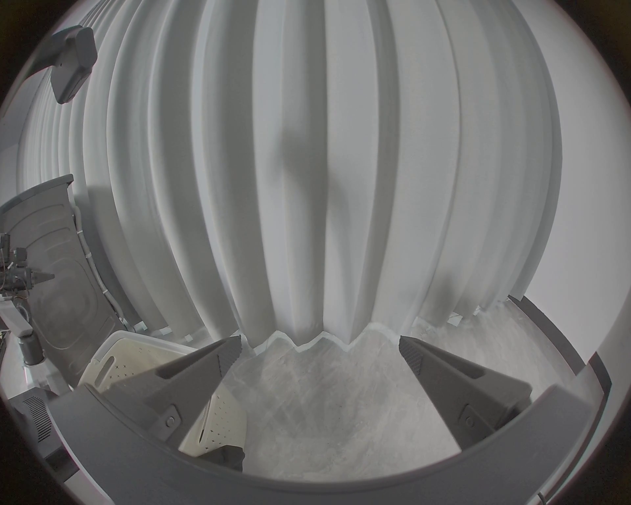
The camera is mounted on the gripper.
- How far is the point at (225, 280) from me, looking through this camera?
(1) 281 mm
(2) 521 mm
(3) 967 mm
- 2
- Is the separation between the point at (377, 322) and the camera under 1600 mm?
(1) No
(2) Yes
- 2
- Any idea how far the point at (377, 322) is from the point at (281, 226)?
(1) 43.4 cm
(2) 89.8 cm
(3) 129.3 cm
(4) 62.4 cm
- 4
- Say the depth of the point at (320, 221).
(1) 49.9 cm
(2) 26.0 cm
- 1
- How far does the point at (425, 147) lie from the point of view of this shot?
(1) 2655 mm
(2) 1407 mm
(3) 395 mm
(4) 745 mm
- 3
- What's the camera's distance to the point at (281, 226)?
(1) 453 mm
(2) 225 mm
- 1
